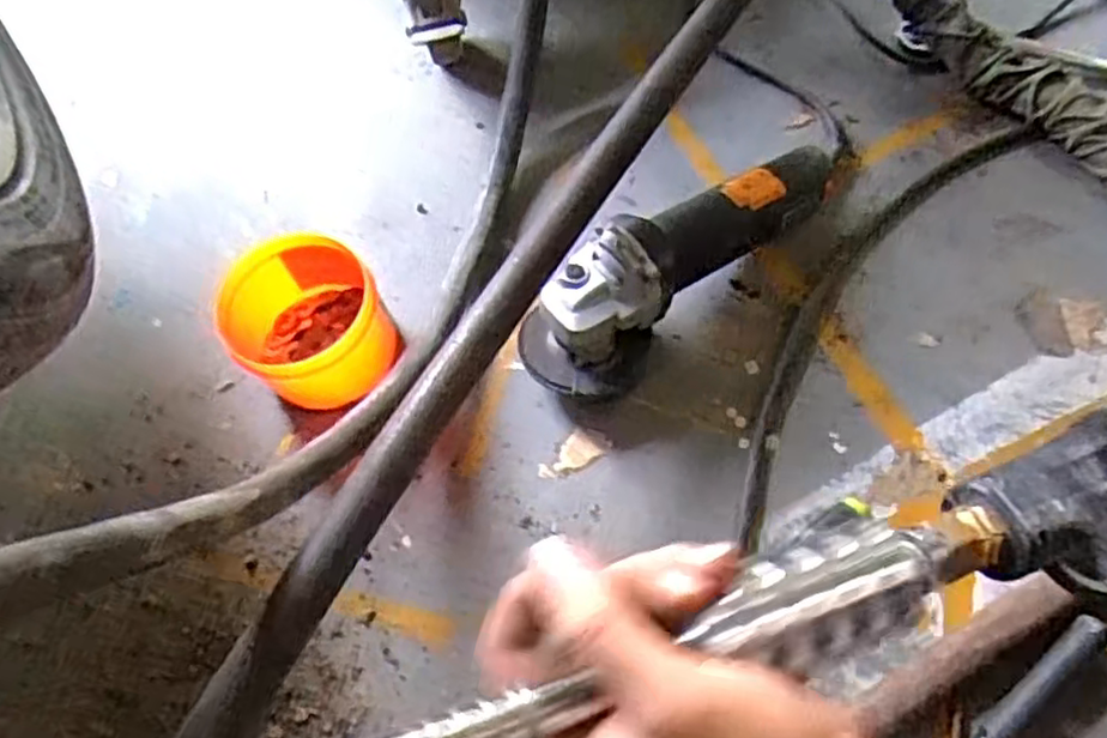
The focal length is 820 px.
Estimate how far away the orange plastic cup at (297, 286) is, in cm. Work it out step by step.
Edge pixels: (213, 321), (394, 321)
Real size ~ 13.8 cm
Apparent size = 394 - 213 = 181 px
Depth = focal length * real size / apparent size = 820 * 13.8 / 181 = 62.5 cm
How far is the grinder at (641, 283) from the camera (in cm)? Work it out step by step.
Edge pixels: (558, 394), (814, 146)
Real size ~ 27.1 cm
Apparent size = sqrt((814 - 558)**2 + (394 - 146)**2) = 356 px
Depth = focal length * real size / apparent size = 820 * 27.1 / 356 = 62.4 cm
